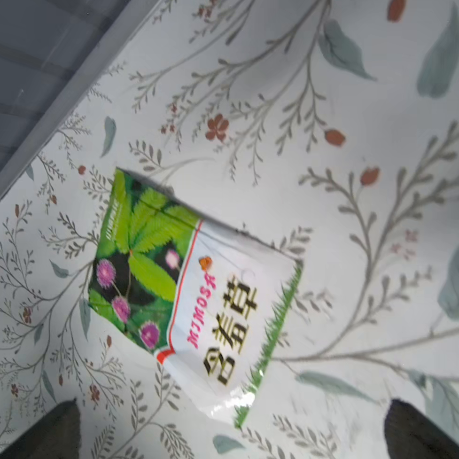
The Euclidean distance from the gripper fingertips to the mixed-flower packet at 190,287 is 4 inches.
